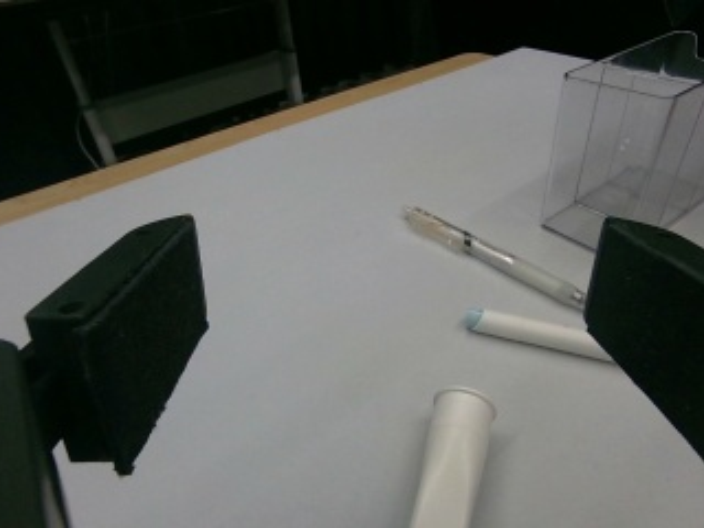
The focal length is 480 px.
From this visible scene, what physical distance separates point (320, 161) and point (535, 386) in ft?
0.948

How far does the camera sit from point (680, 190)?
0.295 meters

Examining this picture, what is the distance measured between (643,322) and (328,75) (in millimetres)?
2633

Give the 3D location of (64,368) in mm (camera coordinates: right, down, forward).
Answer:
(-39, 14, 65)

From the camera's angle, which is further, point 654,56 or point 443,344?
point 654,56

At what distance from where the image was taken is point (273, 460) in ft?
0.683

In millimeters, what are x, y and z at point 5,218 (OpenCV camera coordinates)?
(-317, -41, 440)

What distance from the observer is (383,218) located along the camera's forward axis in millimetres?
355

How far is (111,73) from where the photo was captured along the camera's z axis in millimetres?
1794

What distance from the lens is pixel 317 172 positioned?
423mm

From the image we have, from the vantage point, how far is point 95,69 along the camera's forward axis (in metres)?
1.759

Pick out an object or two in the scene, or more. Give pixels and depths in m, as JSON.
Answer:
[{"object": "white tube", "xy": [449, 456], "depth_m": 0.178}]

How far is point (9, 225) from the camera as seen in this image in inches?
15.78

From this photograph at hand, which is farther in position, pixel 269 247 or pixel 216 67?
pixel 216 67

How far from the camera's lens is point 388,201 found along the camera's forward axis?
0.374m

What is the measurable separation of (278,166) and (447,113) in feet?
0.643

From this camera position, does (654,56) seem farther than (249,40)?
No

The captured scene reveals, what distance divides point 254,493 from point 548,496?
0.388 feet
